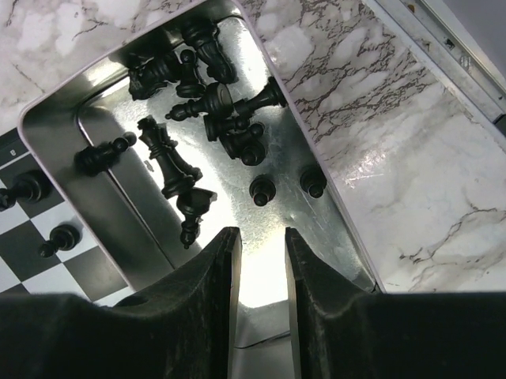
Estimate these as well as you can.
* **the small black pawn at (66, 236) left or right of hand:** left
